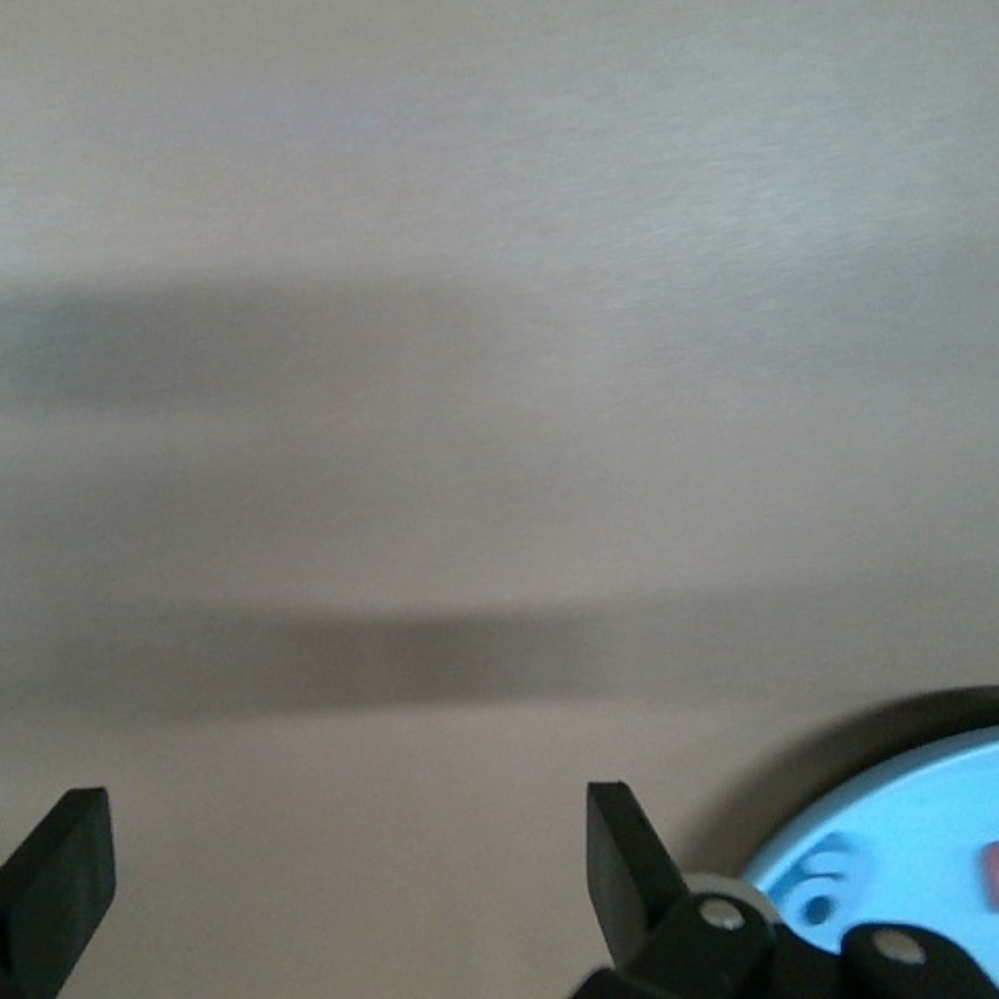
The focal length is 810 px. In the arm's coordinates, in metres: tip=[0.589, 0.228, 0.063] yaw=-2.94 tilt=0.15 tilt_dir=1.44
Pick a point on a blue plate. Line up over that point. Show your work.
Blue plate: at (920, 875)
Spot straight below the gripper: (375, 652)
Error right in the picture ≈ 0.161 m
Error up in the picture ≈ -0.070 m
Picture right, in the arm's axes = (cos(yaw), sin(yaw)) = (cos(-2.94), sin(-2.94)) = (-0.980, -0.200)
Picture up, in the arm's axes = (-sin(yaw), cos(yaw)) = (0.200, -0.980)
Move = error right × picture right + error up × picture up = 0.161 × (-0.980, -0.200) + (-0.070) × (0.200, -0.980) = (-0.172, 0.036) m
New position = tip + move = (0.589, 0.228) + (-0.172, 0.036) = (0.417, 0.264) m
Distance to move = √((-0.172)² + 0.036²) = 0.176 m
Lined up to begin with (within 0.02 m)? 0.176 ≥ 0.02, so no
